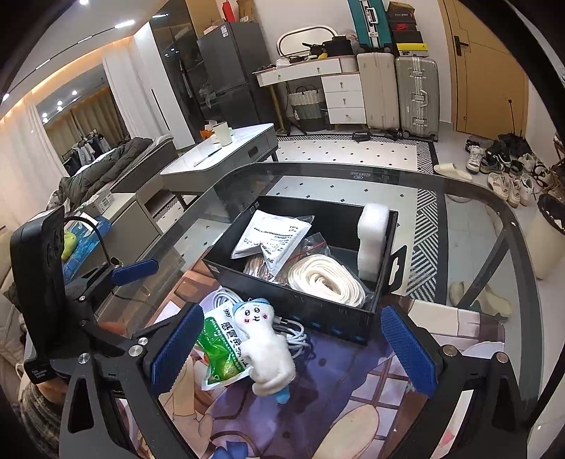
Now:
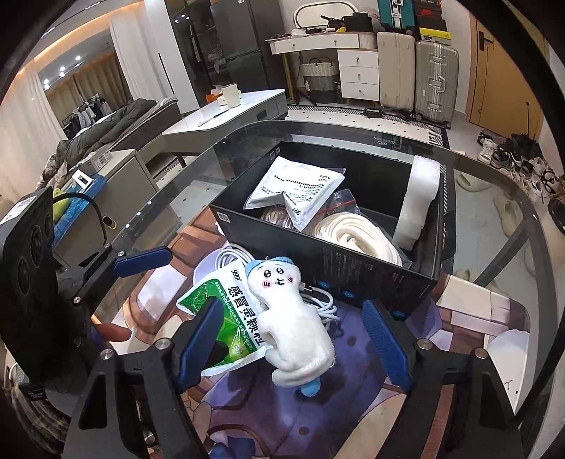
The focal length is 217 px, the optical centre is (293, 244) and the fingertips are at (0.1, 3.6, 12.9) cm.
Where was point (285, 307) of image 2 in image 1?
[259, 337]
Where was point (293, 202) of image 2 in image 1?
[268, 252]
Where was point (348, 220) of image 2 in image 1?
[317, 262]
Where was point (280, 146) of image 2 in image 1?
[259, 200]
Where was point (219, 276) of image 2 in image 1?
[214, 314]
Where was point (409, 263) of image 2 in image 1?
[372, 294]
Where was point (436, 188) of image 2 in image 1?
[383, 232]
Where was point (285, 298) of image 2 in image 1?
[259, 330]
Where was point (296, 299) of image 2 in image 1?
[268, 331]
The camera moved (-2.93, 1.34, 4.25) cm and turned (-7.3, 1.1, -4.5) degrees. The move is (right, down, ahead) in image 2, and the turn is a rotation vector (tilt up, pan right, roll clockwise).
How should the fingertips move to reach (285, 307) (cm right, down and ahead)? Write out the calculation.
Match in image 1: (259, 337)
Lens distortion: too large to triangulate
Estimated depth ≈ 11.8 cm
Right of the camera = (x − centre x) × depth / focal length = (285 − 293) × 11.8 / 217 = -0.4 cm
Down from the camera = (y − centre y) × depth / focal length = (307 − 244) × 11.8 / 217 = 3.4 cm
From the fingertips = (right, down, depth) − fingertips = (-0.4, 3.4, 11.8) − (0.1, 3.6, 12.9) = (-0.5, -0.2, -1.1) cm
Would the fingertips close on that exact spot? yes
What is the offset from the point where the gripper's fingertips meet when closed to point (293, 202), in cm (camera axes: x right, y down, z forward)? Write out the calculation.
Match in image 1: (268, 252)
Lens distortion: small
Corrected for the turn = (268, 252) rotated by (7.3, -1.1, 4.5) degrees = (264, 222)
Shift in x = 264 − 293 = -29 px
Pixels from centre = 264 − 293 = -29 px
Depth = (focal length × move right − pixels from centre × move ahead) / shift = (217 × (-2.93) − (-29) × 4.25) / (-29) = (-635.81 − (-123.25)) / (-29) = -512.56 / (-29) = 17.7 cm
Right of the camera = (x − centre x) × depth / focal length = (293 − 293) × 17.7 / 217 = 0.0 cm
Down from the camera = (y − centre y) × depth / focal length = (202 − 244) × 17.7 / 217 = -3.4 cm
From the fingertips = (right, down, depth) − fingertips = (0.0, -3.4, 17.7) − (0.1, 3.6, 12.9) = (-0.1, -7.0, 4.8) cm
Would the fingertips close on that exact spot? no
